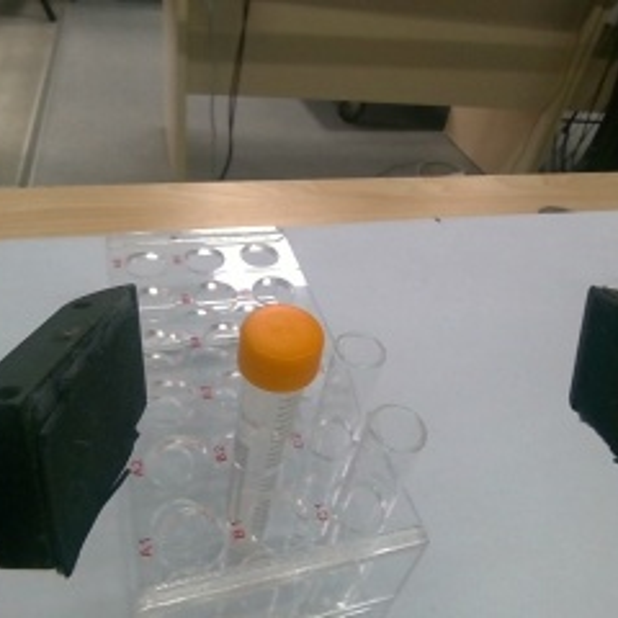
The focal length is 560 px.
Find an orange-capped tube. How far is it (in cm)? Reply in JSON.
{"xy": [279, 348], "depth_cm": 13.3}
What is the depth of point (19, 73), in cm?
225.7
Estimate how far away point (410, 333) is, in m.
0.325
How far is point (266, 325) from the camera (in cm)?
13.7
